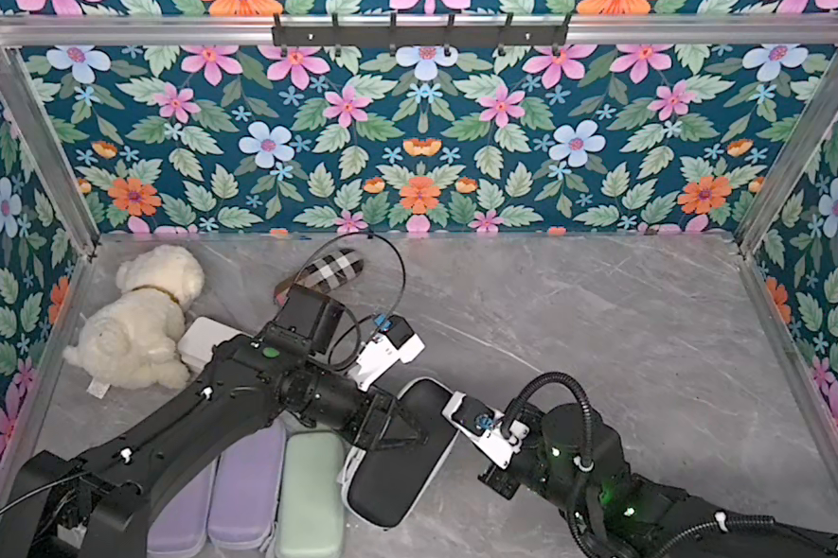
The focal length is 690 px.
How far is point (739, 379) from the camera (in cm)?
105.1
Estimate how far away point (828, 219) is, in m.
1.066
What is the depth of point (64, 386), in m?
1.030
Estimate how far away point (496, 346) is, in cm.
108.3
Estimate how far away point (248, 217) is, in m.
1.236
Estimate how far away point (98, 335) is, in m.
0.958
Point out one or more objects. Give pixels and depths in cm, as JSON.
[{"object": "mint green zippered case", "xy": [311, 530], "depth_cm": 86.5}, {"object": "black hook rail", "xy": [336, 38], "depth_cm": 94.1}, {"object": "white plush dog toy", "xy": [136, 337], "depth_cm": 98.9}]
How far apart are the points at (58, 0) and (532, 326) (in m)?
0.828
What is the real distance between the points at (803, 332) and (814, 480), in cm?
27.8
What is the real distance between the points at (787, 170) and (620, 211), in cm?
26.4
